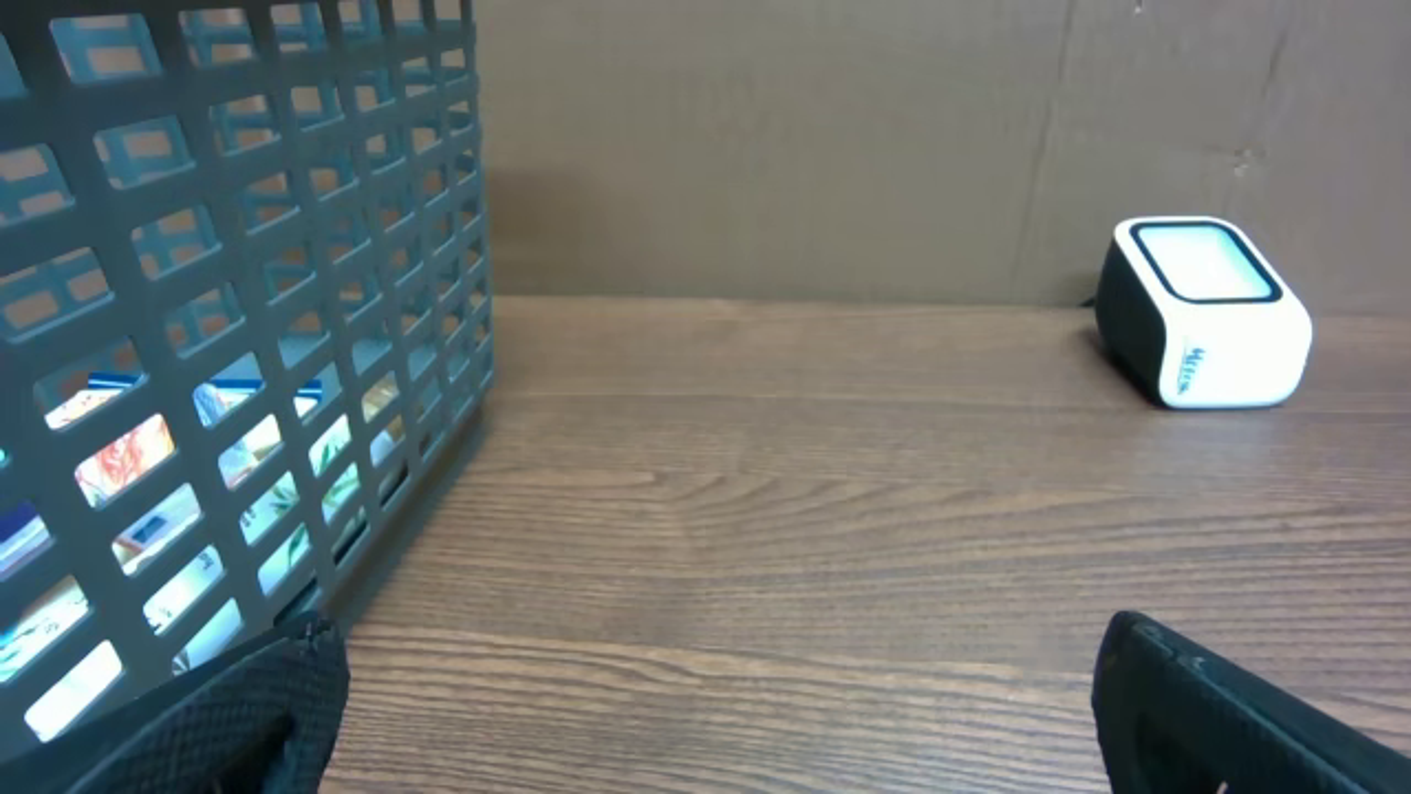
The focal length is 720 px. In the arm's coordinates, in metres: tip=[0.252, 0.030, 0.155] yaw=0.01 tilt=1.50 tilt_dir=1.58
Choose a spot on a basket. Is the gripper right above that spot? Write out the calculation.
Basket: pixel (159, 290)
Where the gripper would land: below the picture
Gap right in the picture ≈ -0.135 m
Gap up in the picture ≈ 0.100 m
Picture right, in the arm's axes = (cos(yaw), sin(yaw)) = (cos(0.01), sin(0.01)) = (1.000, 0.010)
Picture up, in the arm's axes = (-sin(yaw), cos(yaw)) = (-0.010, 1.000)
Move = gap right × picture right + gap up × picture up = -0.135 × (1.000, 0.010) + 0.100 × (-0.010, 1.000) = (-0.136, 0.099) m
New position = tip + move = (0.252, 0.030) + (-0.136, 0.099) = (0.116, 0.129) m
Distance to move = √((-0.136)² + 0.099²) = 0.168 m
Lined up (within 0.02 m)? 0.168 ≥ 0.02, so no
